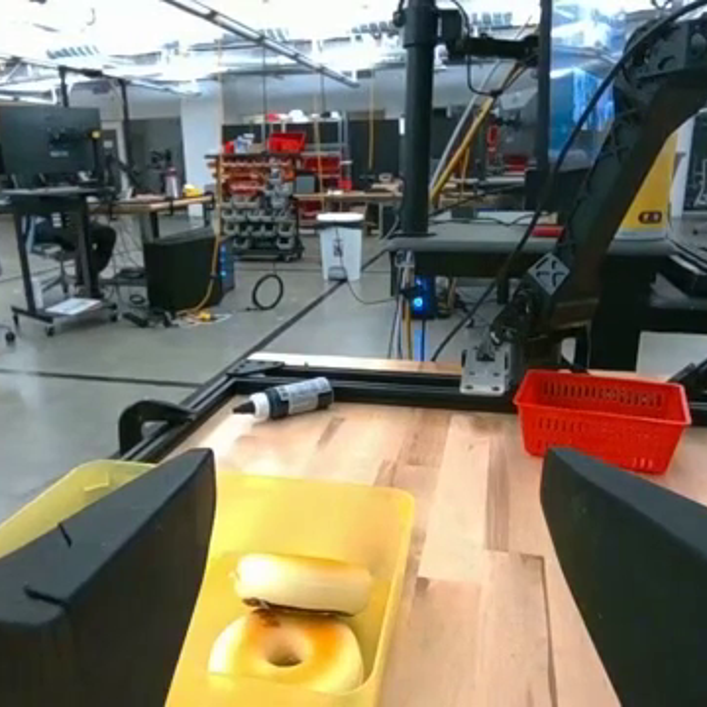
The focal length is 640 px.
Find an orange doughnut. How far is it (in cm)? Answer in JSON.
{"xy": [295, 649], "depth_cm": 34.4}
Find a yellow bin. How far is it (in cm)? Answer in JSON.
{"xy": [291, 517], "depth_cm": 46.4}
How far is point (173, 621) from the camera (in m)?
0.086
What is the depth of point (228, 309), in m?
5.017
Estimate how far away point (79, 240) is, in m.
4.763
